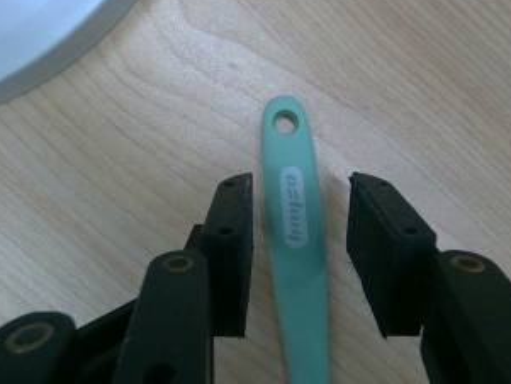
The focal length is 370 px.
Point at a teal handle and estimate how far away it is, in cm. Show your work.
Pixel: (292, 197)
Edges: (268, 243), (322, 238)
Apparent span = sqrt((322 - 268)**2 + (243 - 238)**2) = 54 px
True span ~ 1.7 cm
Depth = focal length * true span / apparent span = 370 * 1.7 / 54 = 11.6 cm
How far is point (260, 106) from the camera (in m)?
0.120
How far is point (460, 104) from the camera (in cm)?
12.2
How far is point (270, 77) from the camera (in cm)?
12.0
